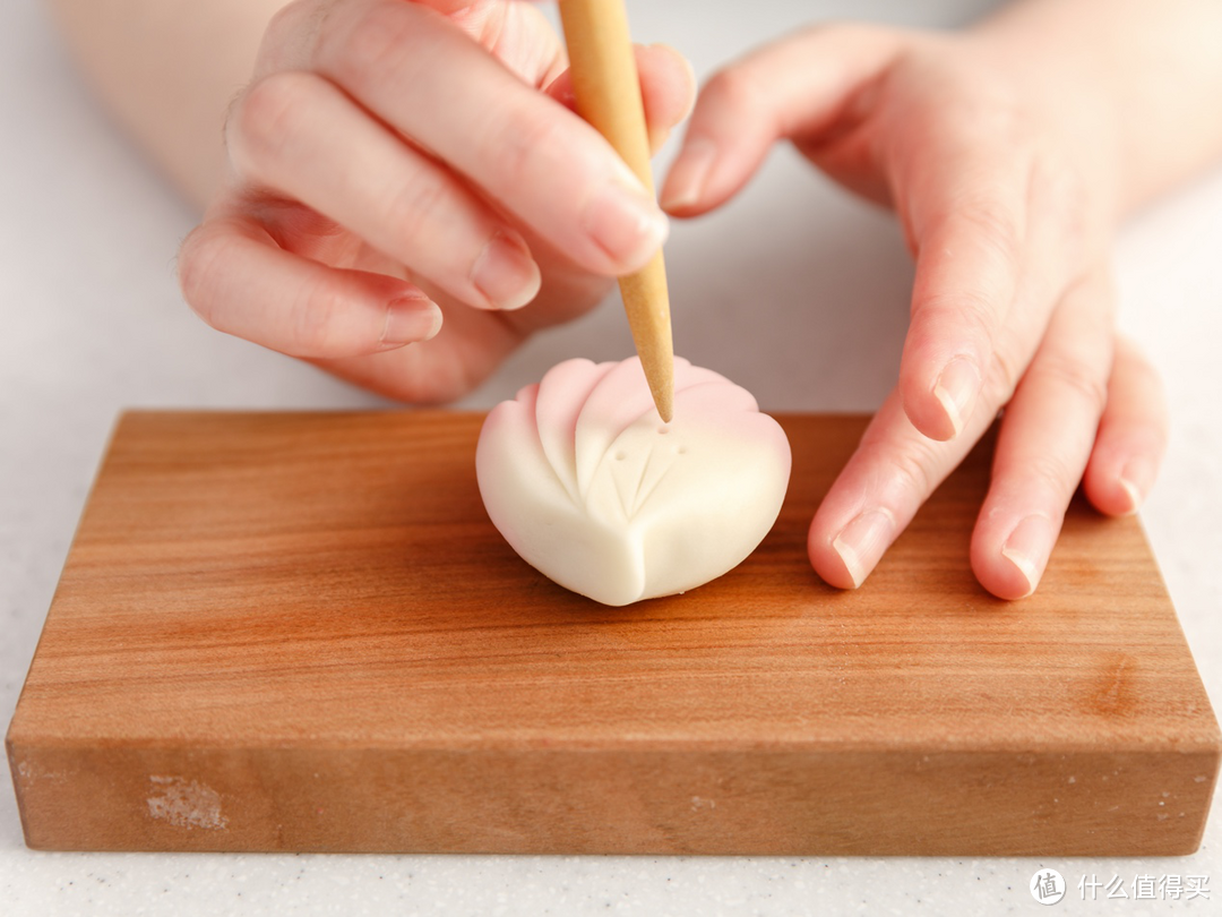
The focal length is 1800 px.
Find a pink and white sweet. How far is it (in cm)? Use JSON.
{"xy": [631, 479], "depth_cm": 27.5}
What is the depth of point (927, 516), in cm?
30.4
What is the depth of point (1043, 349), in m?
0.325
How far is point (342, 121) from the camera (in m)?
0.262
